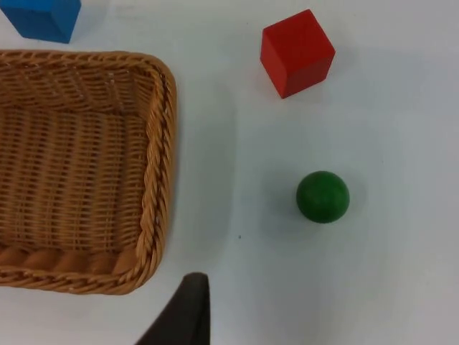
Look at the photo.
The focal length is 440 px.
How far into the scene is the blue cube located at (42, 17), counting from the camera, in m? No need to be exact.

About 0.41 metres.

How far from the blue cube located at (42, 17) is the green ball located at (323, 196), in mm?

About 305 millimetres.

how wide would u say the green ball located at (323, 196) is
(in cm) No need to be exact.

Somewhere near 4 centimetres.

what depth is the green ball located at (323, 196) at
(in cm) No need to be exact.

I'd say 35 centimetres.

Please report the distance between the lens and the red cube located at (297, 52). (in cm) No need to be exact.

The red cube located at (297, 52) sits about 38 centimetres away.

